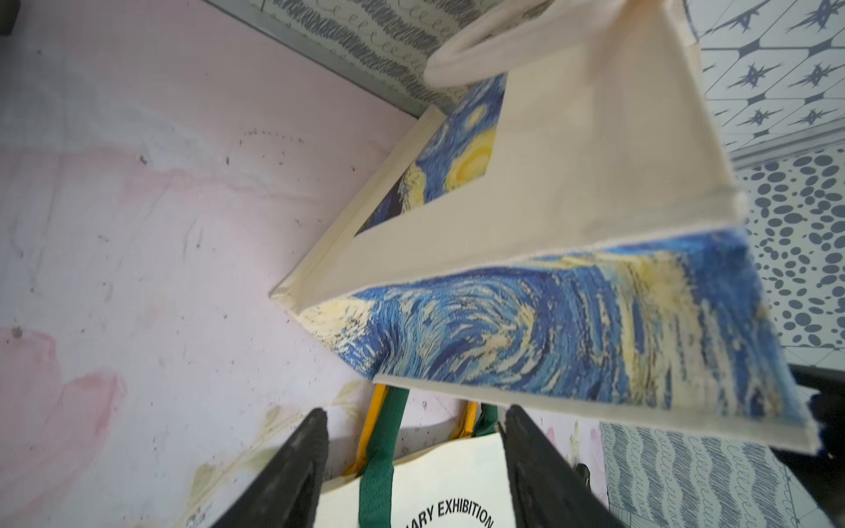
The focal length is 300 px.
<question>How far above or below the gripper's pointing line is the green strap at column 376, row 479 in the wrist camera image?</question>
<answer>Down 21.0 centimeters.</answer>
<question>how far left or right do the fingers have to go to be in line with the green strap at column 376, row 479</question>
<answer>Left 3.7 centimeters.</answer>
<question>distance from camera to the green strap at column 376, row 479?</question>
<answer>27.6 centimeters.</answer>
